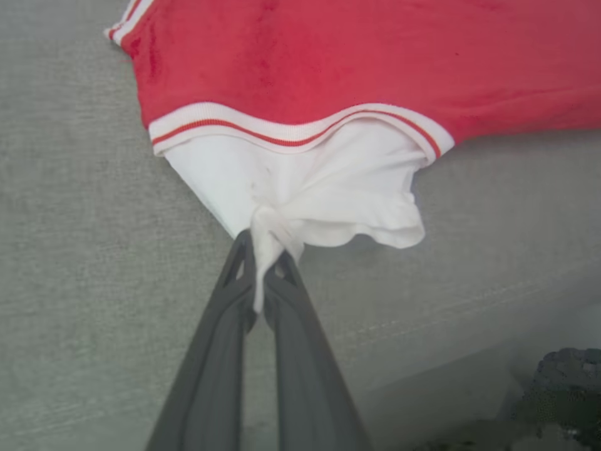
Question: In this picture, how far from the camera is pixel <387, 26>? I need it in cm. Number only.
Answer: 20.2

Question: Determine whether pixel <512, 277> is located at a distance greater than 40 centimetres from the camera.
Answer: no

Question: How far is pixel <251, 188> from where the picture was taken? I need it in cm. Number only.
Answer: 14.4

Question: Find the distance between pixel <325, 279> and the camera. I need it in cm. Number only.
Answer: 16.5

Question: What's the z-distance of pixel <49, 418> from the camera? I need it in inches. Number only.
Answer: 4.9

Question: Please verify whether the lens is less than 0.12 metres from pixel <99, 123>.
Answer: no

